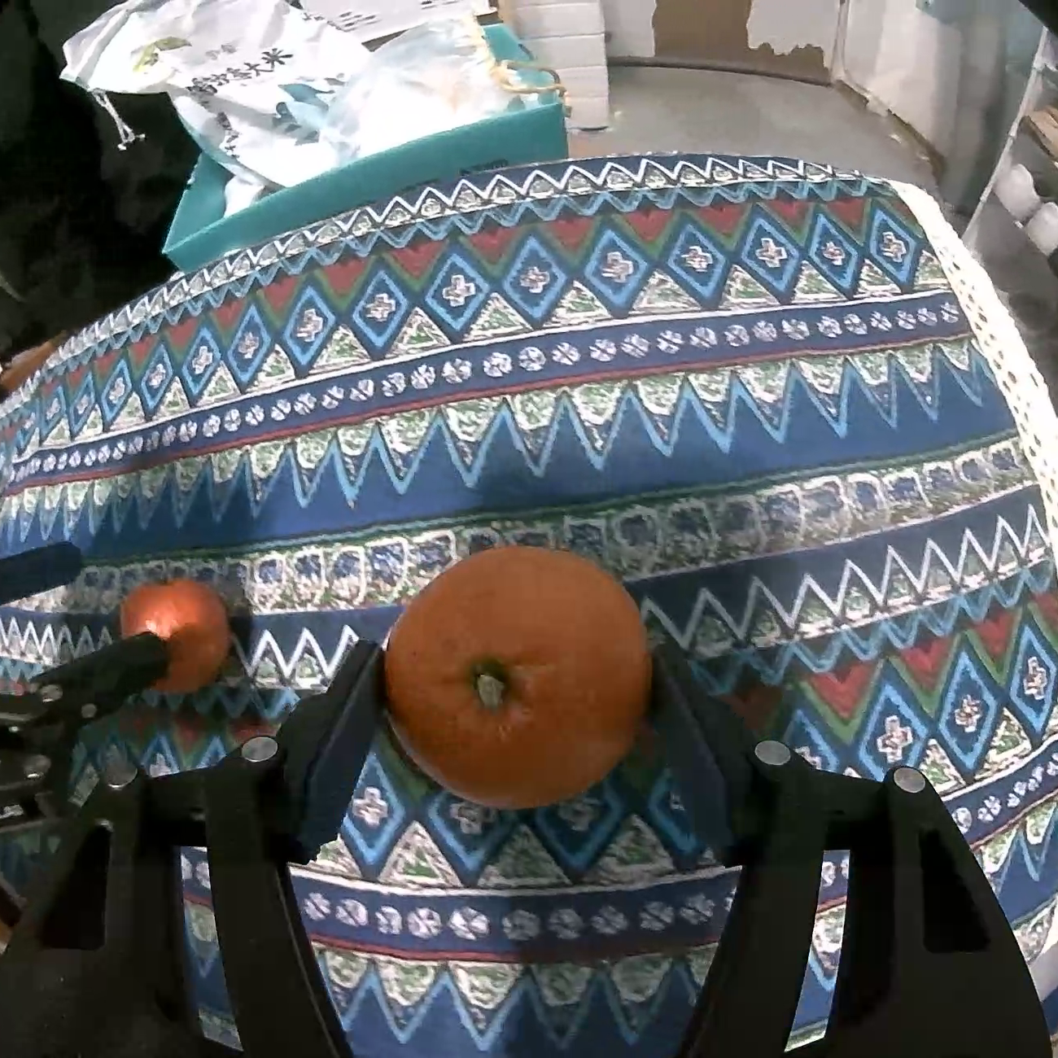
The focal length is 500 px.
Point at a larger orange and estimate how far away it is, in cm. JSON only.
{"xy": [519, 675], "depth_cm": 9.4}
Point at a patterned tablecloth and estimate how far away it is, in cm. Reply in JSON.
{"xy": [618, 391], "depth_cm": 18.4}
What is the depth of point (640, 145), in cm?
77.8
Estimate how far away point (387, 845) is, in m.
0.141
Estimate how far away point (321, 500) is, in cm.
19.3
